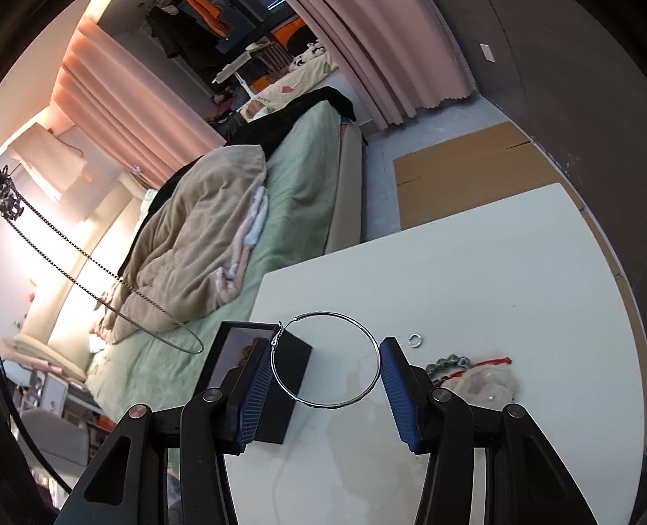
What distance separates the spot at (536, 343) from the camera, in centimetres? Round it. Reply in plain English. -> The estimated depth of the spot at (536, 343) from the camera is 15 centimetres.
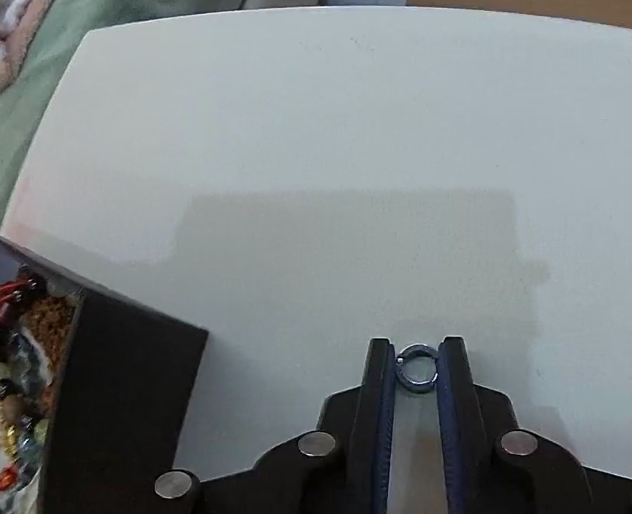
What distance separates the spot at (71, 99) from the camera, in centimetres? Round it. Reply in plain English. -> The estimated depth of the spot at (71, 99) from the camera is 21 centimetres.
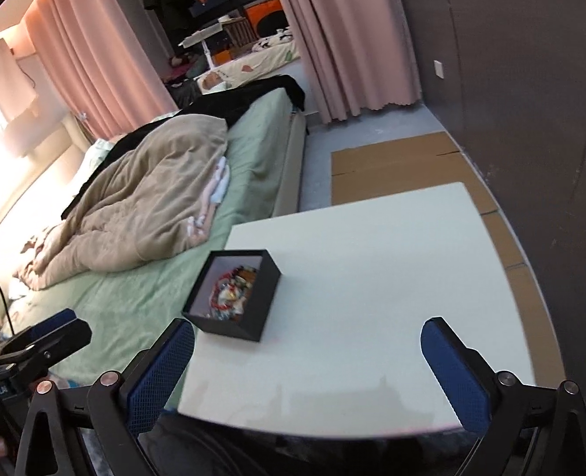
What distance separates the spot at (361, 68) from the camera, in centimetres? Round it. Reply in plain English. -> The estimated depth of the spot at (361, 68) from the camera is 143 centimetres.
